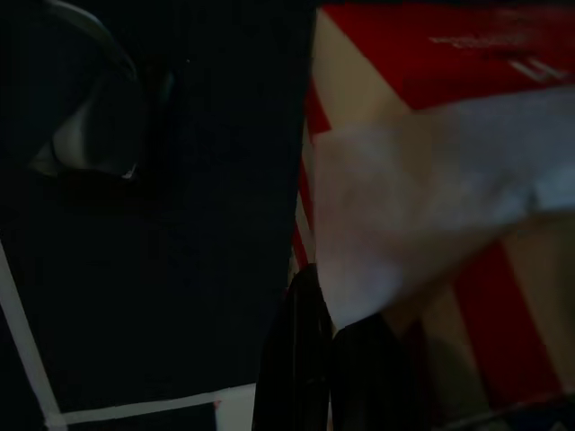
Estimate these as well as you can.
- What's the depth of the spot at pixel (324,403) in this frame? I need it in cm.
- 6.9 cm or so.
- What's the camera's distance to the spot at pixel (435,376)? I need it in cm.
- Maybe 8.0 cm.
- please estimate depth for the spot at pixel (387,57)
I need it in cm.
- Close to 10.1 cm.
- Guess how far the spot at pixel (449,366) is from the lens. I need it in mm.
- The camera is 79 mm from the spot at pixel (449,366).
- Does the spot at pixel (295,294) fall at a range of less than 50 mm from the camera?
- Nope
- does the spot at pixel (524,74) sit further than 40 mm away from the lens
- Yep
